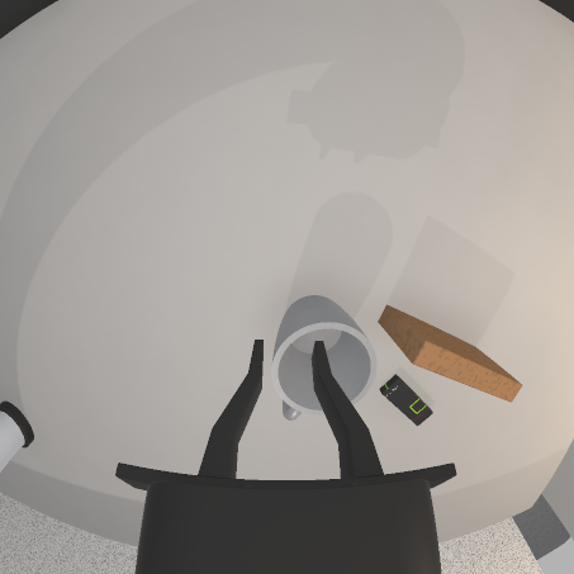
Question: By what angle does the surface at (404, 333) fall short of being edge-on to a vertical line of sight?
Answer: 0 degrees

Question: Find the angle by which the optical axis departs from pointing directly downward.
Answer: 13 degrees

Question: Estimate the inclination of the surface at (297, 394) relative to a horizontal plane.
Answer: 89 degrees

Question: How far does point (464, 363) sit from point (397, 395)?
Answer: 0.11 meters

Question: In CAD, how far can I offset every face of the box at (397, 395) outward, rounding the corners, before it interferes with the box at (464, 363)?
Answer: 0.04 meters

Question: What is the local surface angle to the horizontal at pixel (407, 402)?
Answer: 0 degrees

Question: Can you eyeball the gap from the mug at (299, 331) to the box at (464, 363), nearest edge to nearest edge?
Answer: 0.03 meters

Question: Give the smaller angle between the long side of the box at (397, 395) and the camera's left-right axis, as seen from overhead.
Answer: 43 degrees

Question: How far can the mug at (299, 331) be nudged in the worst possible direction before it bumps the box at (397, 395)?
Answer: 0.07 meters

